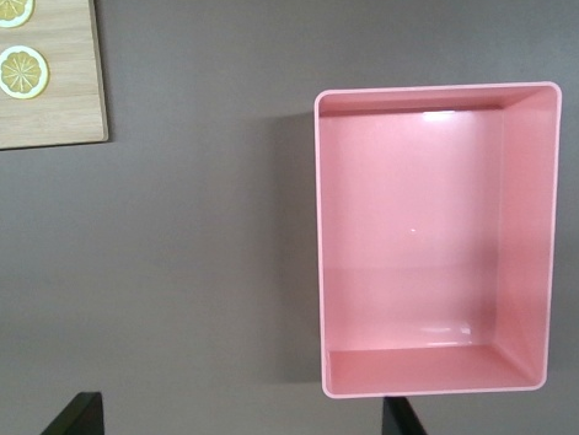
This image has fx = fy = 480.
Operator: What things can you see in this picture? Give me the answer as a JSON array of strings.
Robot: ["pink bin", "wooden board", "citrus slices", "gripper fingers", "grey surface"]
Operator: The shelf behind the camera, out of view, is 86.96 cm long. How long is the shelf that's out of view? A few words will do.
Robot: 86.96 cm long
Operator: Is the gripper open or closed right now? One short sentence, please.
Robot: The gripper is open, with its two dark fingers spread apart.
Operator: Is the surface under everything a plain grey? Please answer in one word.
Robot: Yes
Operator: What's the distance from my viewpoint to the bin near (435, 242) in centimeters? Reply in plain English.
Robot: The bin near (435, 242) sits about 58.8 cm away.
